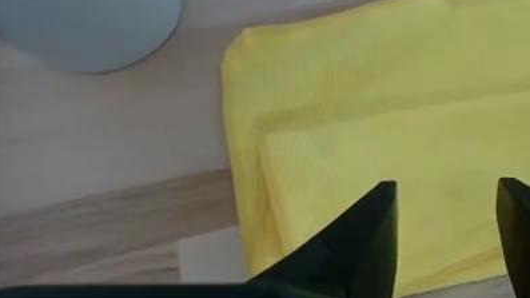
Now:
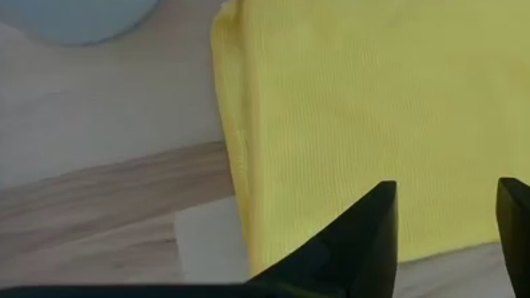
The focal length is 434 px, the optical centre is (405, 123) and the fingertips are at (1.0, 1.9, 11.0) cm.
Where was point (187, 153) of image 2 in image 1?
[194, 181]
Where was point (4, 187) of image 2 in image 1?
[10, 213]
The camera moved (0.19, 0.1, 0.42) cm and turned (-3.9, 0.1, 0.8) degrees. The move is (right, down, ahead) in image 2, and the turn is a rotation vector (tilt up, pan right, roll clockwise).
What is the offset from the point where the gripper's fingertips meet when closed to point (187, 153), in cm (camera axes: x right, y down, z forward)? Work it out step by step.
Match in image 1: (194, 181)
Lens distortion: small
Without the rotation = (194, 181) rotated by (3.9, -0.1, -0.8) degrees = (195, 154)
Disparity in x = 195 − 187 = 8 px, too small to triangulate
Depth ≈ 23.6 cm
Right of the camera = (x − centre x) × depth ÷ focal length = (187 − 405) × 23.6 ÷ 434 = -11.9 cm
Down from the camera = (y − centre y) × depth ÷ focal length = (153 − 123) × 23.6 ÷ 434 = 1.6 cm
Offset = (right, down, depth) − fingertips = (-11.9, 1.6, 23.6) − (1.0, 1.9, 11.0) = (-12.9, -0.3, 12.6) cm
Between the fingers? no
